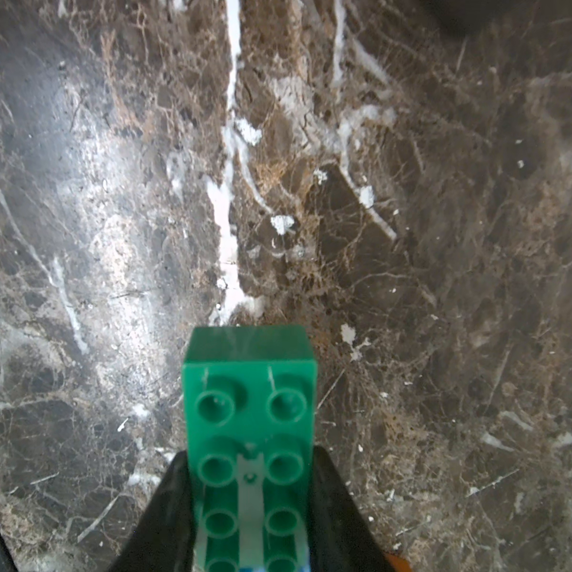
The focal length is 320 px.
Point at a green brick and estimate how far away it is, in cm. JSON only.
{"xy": [250, 370], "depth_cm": 7.5}
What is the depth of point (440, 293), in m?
0.160
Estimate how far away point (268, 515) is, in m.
0.080
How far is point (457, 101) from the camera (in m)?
0.136
